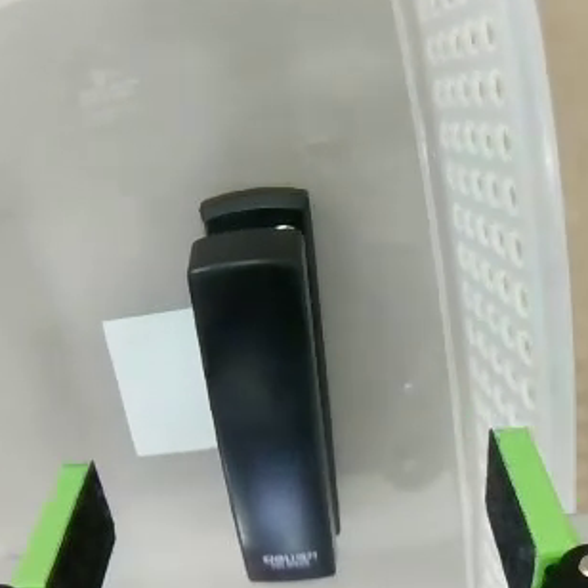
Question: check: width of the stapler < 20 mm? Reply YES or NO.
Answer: NO

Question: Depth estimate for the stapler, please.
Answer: Roughly 179 mm from the viewpoint.

